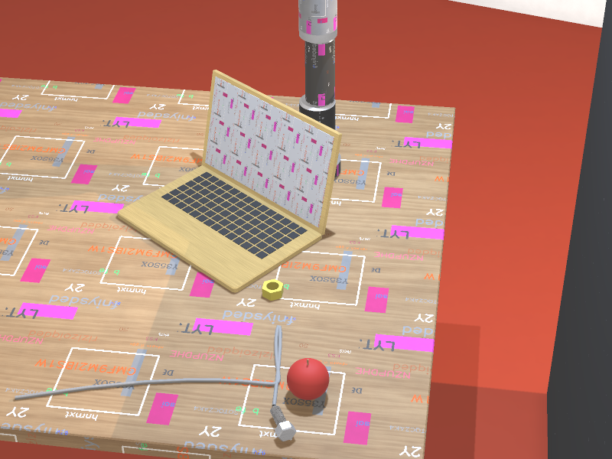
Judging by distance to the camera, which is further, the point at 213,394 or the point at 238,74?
the point at 238,74

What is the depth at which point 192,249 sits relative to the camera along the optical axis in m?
2.118

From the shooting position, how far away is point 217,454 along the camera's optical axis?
5.808 ft

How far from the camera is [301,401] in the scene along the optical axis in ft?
6.035

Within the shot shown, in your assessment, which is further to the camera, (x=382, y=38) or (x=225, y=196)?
(x=382, y=38)

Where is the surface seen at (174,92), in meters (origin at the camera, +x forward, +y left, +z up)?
(2.559, 0.272, 0.283)

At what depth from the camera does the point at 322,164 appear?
2103mm

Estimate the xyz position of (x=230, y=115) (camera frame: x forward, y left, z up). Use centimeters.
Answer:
(223.3, 13.6, 20.6)

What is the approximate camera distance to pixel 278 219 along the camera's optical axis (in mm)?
2182

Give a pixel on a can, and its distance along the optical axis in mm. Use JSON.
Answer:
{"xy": [320, 73], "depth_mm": 2162}

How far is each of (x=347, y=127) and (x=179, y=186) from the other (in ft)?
1.256

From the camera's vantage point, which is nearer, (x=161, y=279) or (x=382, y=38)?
(x=161, y=279)

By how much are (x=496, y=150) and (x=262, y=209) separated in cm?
173.7

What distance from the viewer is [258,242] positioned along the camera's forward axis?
2.131 meters

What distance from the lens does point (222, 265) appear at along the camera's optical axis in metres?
2.082

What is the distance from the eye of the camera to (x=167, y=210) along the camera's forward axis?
220.7 cm

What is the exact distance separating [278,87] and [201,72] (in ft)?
0.936

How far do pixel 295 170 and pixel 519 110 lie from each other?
1982 mm
